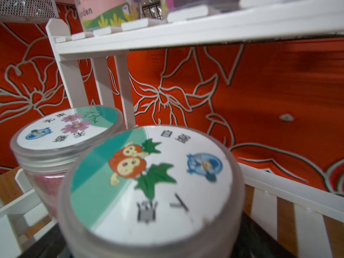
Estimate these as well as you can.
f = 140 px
Operator: Right or left: which way to slide the gripper toward the flower-lidded jar located at (67, 130)?
A) right
B) left
Robot: B
Operator: What's the straight-line gap from fingertip to the seed container located at (149, 179)?
A) 42 mm
B) 74 mm
Robot: A
Operator: How much reach is still needed along the approach axis to get level with the flower-lidded jar located at (67, 130)?
A) 35 mm
B) 65 mm
C) 10 mm
D) 19 mm
Robot: A
